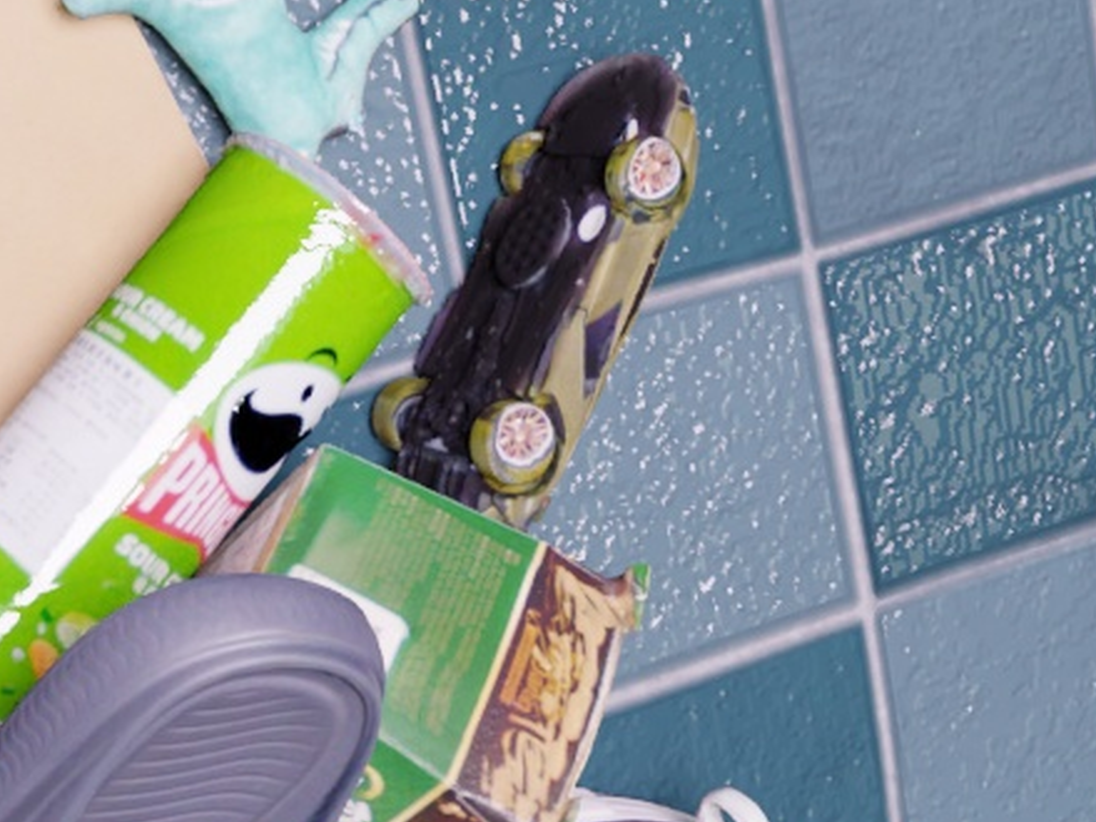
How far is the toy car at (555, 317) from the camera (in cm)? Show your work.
Opposite edges: (655, 54), (440, 493)
Physical size ~ 14.6 cm
Size in the image = sqrt((655 - 440)**2 + (493 - 54)**2) = 489 px
Focal length ~ 2290 px
Distance = focal length * physical size / size in the image = 2290 * 14.6 / 489 = 68.4 cm
